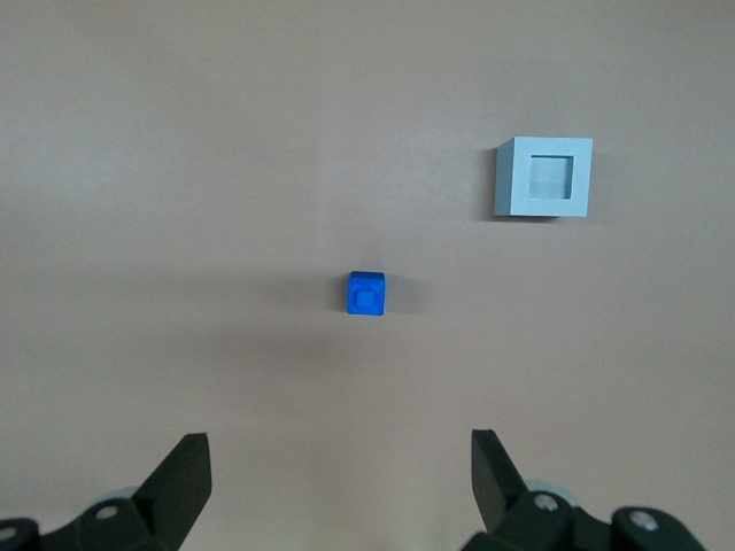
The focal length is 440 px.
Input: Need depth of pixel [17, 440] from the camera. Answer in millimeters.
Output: approx. 653 mm
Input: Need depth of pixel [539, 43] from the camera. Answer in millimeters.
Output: approx. 572 mm
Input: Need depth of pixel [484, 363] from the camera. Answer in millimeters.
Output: approx. 624 mm
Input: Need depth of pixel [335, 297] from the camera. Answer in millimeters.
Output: approx. 618 mm
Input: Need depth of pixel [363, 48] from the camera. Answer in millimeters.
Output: approx. 578 mm
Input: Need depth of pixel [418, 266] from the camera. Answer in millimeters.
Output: approx. 609 mm
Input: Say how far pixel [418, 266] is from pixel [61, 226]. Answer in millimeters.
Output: approx. 504 mm
